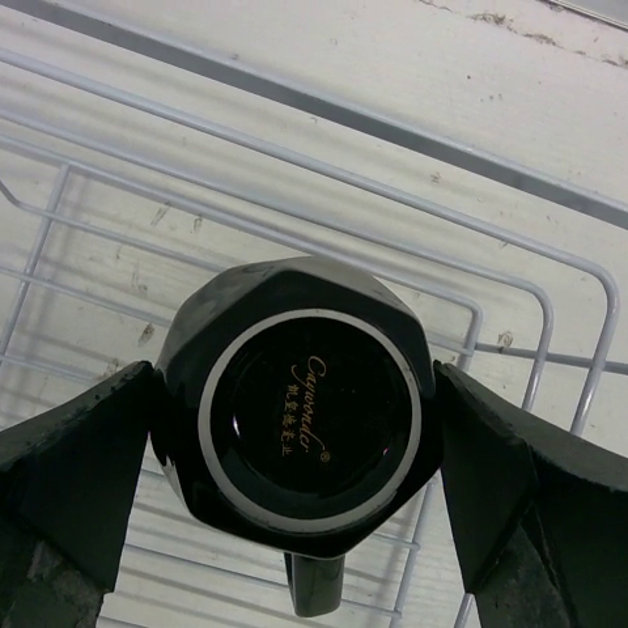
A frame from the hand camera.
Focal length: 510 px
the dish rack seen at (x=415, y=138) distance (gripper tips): 8.0 centimetres
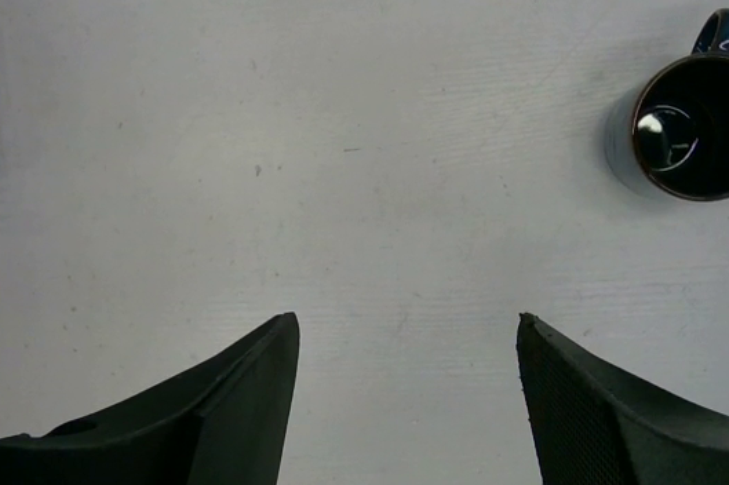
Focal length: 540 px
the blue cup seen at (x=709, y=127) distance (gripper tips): 22.0 centimetres
